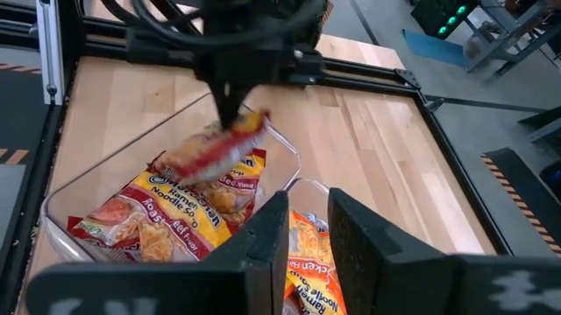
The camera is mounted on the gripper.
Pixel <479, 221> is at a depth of 55 centimetres.
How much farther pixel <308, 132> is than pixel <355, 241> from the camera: 44 centimetres.
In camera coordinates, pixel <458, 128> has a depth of 211 centimetres.
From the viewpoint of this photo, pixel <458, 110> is 224 centimetres away.
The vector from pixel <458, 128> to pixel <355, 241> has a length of 243 centimetres.
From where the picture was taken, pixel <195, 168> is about 30 centimetres away.
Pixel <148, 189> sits 30 centimetres from the camera.
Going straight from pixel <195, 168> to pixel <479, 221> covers 55 centimetres.
